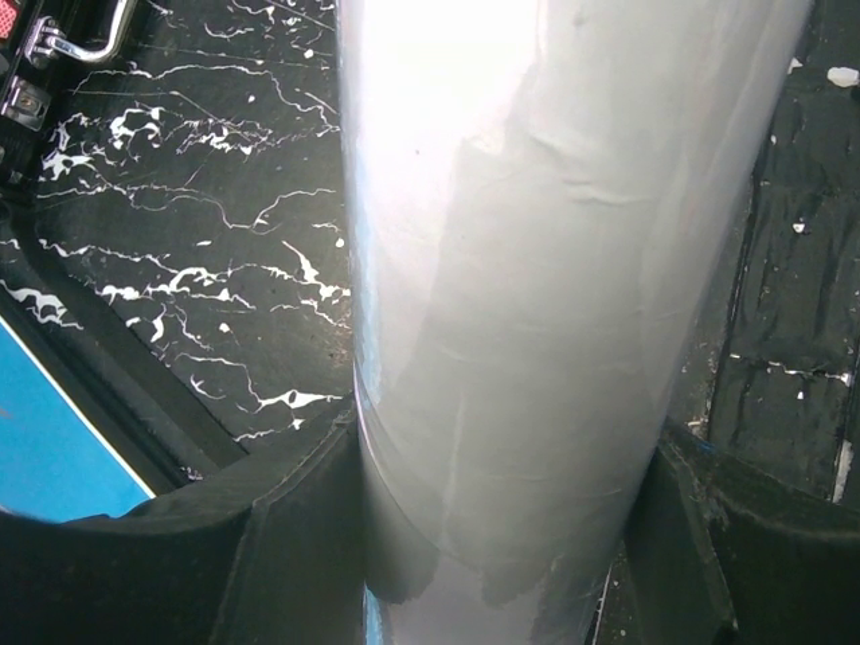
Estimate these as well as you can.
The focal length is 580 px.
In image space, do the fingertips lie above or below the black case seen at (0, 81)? Below
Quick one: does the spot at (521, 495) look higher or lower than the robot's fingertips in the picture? Lower
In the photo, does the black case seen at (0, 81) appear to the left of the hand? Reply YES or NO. YES
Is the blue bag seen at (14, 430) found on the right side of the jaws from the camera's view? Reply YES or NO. NO
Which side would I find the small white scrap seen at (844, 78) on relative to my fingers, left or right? Right
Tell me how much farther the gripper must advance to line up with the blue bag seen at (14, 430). Approximately 10.0cm
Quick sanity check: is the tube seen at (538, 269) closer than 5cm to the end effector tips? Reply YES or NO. NO
